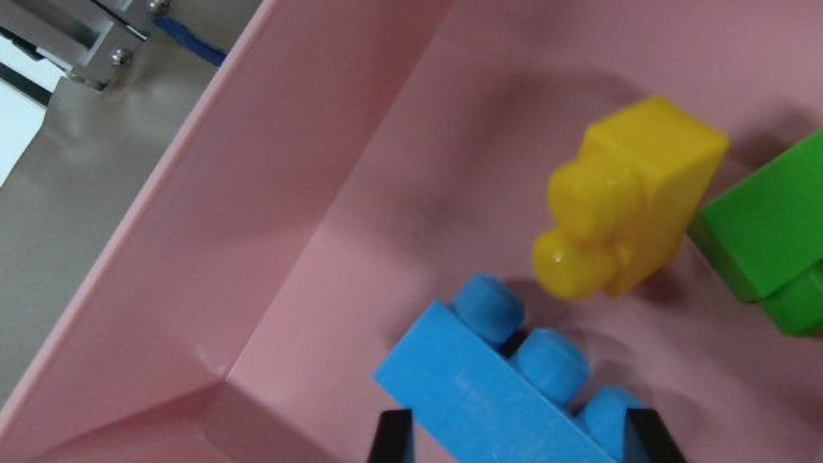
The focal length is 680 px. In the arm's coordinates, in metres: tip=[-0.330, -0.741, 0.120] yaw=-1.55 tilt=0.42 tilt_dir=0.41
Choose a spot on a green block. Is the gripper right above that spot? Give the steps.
Green block: at (817, 207)
Where the gripper would land: (550, 420)
Gap right in the picture ≈ 0.098 m
Gap up in the picture ≈ 0.072 m
Picture right, in the arm's axes = (cos(yaw), sin(yaw)) = (cos(-1.55), sin(-1.55)) = (0.021, -1.000)
Picture up, in the arm's axes = (-sin(yaw), cos(yaw)) = (1.000, 0.021)
Move = gap right × picture right + gap up × picture up = 0.098 × (0.021, -1.000) + 0.072 × (1.000, 0.021) = (0.074, -0.096) m
Goal = tip + move = (-0.330, -0.741) + (0.074, -0.096) = (-0.256, -0.837) m
Distance to move = √(0.074² + (-0.096)²) = 0.121 m
Lined up (within 0.02 m)? 0.121 ≥ 0.02, so no
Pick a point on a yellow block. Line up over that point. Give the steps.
Yellow block: at (633, 186)
Where the gripper would land: (550, 420)
Gap right in the picture ≈ 0.033 m
Gap up in the picture ≈ 0.072 m
Picture right, in the arm's axes = (cos(yaw), sin(yaw)) = (cos(-1.55), sin(-1.55)) = (0.021, -1.000)
Picture up, in the arm's axes = (-sin(yaw), cos(yaw)) = (1.000, 0.021)
Move = gap right × picture right + gap up × picture up = 0.033 × (0.021, -1.000) + 0.072 × (1.000, 0.021) = (0.073, -0.031) m
Goal = tip + move = (-0.330, -0.741) + (0.073, -0.031) = (-0.257, -0.772) m
Distance to move = √(0.073² + (-0.031)²) = 0.079 m
Lined up before the move (within 0.02 m)? 0.079 ≥ 0.02, so no
